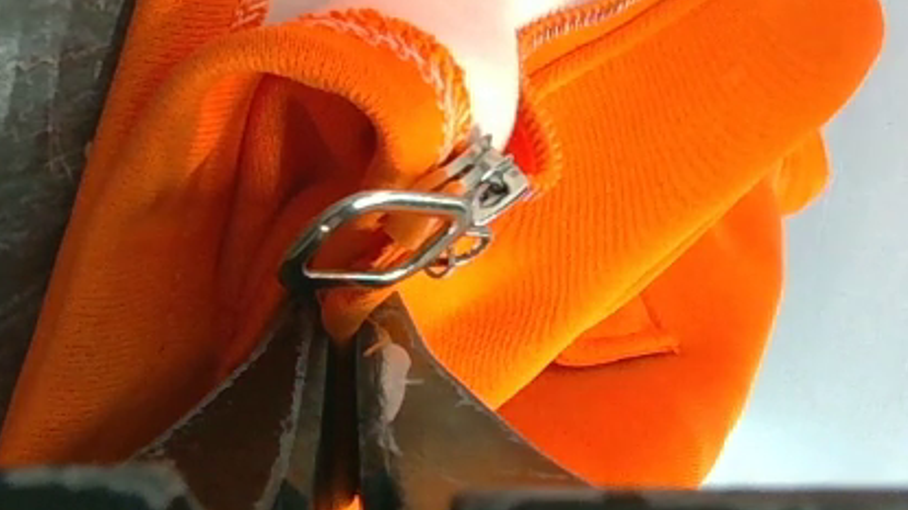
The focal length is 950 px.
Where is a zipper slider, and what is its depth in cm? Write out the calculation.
Location: (484, 180)
Endpoints: (293, 288), (522, 173)
Span in the image = sqrt((522 - 293)^2 + (288 - 173)^2) = 256 px
True span: about 3.4 cm
Distance = focal length * true span / span in the image = 950 * 3.4 / 256 = 12.6 cm
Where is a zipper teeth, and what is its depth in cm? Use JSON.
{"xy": [607, 9], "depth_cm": 19.1}
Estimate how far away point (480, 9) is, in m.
0.138
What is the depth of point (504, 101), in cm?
12.9
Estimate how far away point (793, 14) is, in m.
0.250
